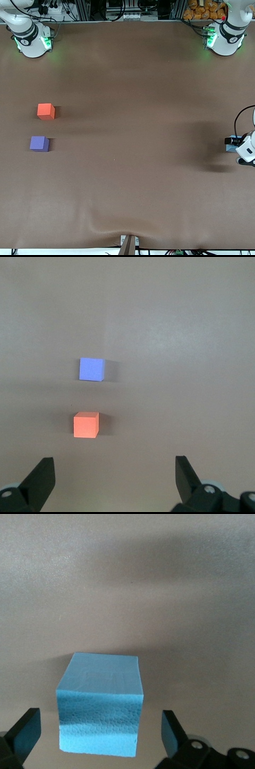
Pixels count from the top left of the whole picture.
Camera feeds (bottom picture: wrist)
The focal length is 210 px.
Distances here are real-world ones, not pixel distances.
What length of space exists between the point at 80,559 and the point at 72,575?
0.56 inches

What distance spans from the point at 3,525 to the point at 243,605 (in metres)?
0.200

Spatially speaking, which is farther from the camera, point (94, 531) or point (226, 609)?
point (226, 609)

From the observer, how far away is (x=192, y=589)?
0.563 ft

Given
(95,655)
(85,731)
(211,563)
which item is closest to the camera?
(85,731)

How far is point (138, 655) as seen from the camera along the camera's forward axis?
191mm

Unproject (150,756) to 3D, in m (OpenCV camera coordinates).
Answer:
(0.026, 0.131, 0.235)

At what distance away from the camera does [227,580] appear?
0.170 meters

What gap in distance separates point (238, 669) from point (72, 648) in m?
0.156

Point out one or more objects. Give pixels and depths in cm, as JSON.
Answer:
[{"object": "light sky-blue block", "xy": [99, 710], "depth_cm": 13.7}]

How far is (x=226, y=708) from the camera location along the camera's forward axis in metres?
0.214

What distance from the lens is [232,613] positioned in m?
0.179

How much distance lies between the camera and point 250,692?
208mm

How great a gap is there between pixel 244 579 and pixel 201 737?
0.537ft

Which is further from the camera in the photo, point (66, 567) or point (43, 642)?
point (43, 642)

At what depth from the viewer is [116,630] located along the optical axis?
0.597 feet

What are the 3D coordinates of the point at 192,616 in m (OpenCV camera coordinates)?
(0.055, -0.021, 0.179)

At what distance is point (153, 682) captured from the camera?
20.1 cm
